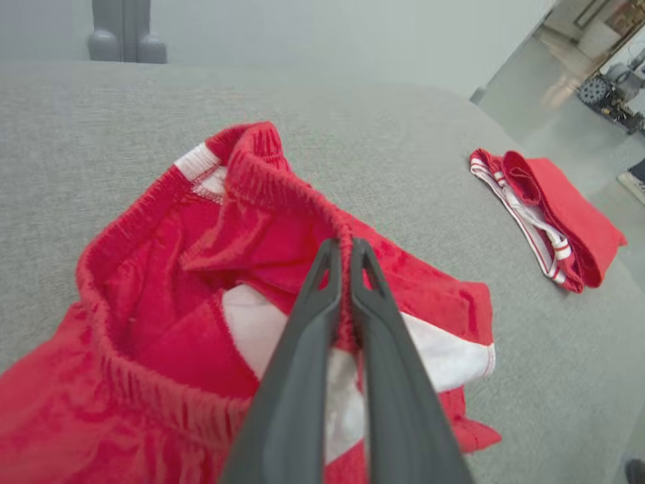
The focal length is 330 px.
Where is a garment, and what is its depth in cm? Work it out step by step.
Location: (574, 239)
Opposite edges: (480, 149), (604, 275)
Apparent size = sqrt((604 - 480)**2 + (275 - 149)**2) = 177 px
Physical size ~ 18.4 cm
Distance from the camera = focal length * physical size / apparent size = 330 * 18.4 / 177 = 34.3 cm
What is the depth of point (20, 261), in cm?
14.6
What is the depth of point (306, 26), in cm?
60.1
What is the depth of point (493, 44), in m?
0.885
